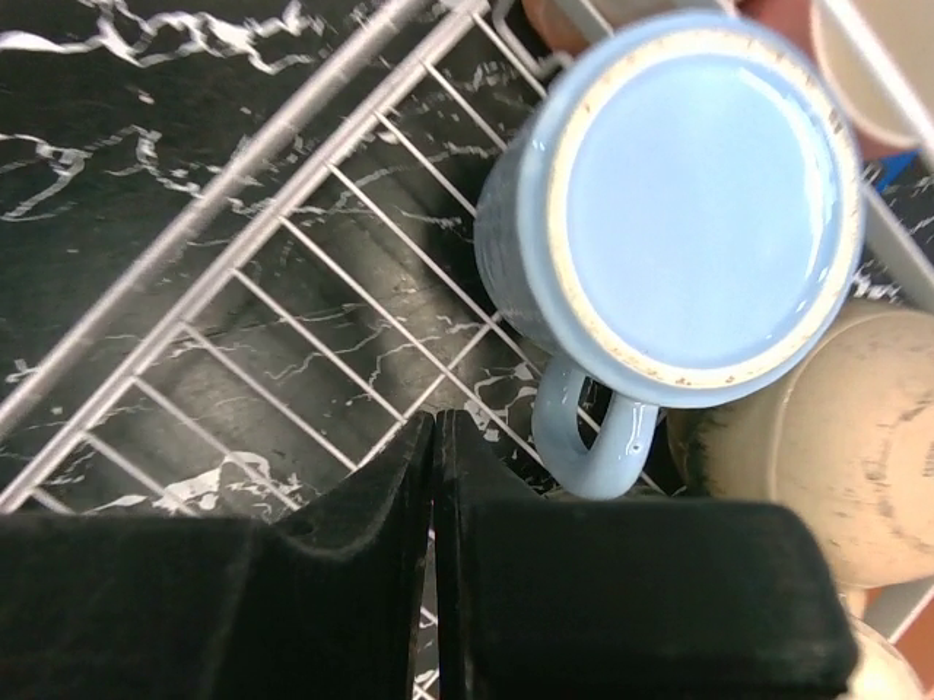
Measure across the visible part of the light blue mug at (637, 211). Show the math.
Real size ≈ 9.7 cm
Endpoints: (550, 93), (766, 384)
Size in the image = √((766 − 550)² + (384 − 93)²) = 362 px
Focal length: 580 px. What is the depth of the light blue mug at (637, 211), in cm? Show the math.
Distance from the camera = focal length × real size / size in the image = 580 × 9.7 / 362 = 15.5 cm
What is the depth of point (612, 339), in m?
0.145
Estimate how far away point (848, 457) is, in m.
0.163
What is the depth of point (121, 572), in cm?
3.0
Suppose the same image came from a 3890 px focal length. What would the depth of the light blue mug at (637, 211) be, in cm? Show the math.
Distance from the camera = focal length × real size / size in the image = 3890 × 9.7 / 362 = 104.2 cm
